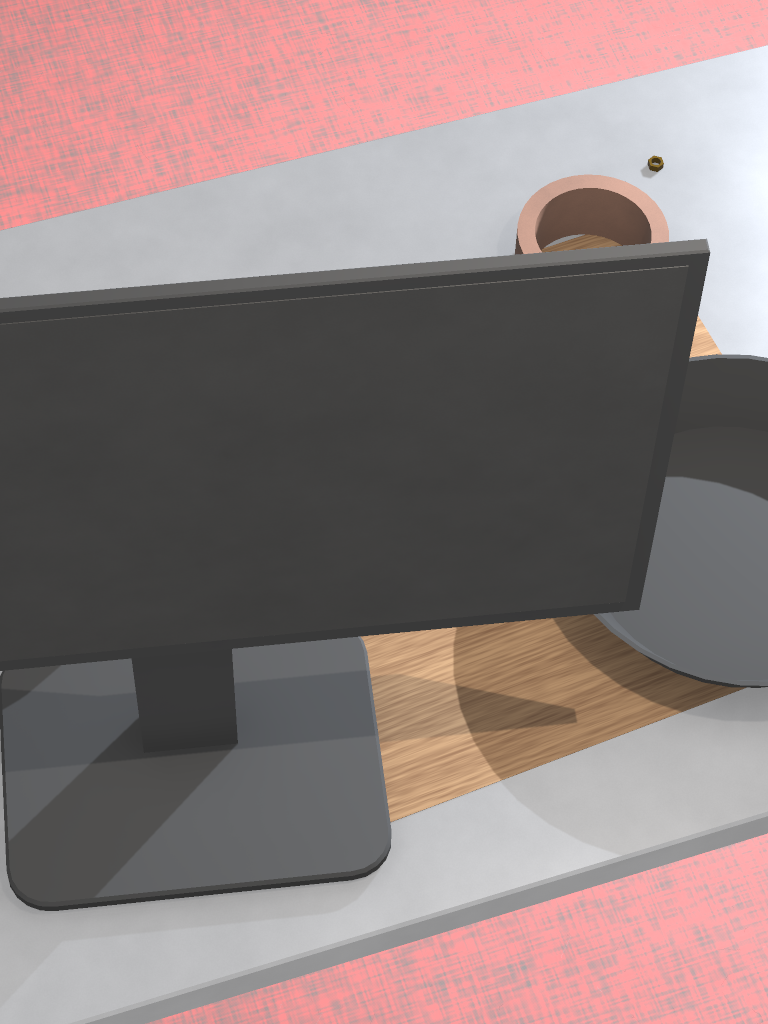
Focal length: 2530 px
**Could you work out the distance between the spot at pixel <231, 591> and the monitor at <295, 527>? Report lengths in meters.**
0.07 m

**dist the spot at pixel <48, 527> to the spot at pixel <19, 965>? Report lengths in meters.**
0.30 m

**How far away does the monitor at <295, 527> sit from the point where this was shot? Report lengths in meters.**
1.28 m

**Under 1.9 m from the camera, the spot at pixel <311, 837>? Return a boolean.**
true

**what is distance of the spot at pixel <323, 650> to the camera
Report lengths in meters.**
1.52 m

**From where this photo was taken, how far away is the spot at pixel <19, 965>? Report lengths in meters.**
1.41 m

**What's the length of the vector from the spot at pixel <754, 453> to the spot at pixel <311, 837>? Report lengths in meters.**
0.39 m

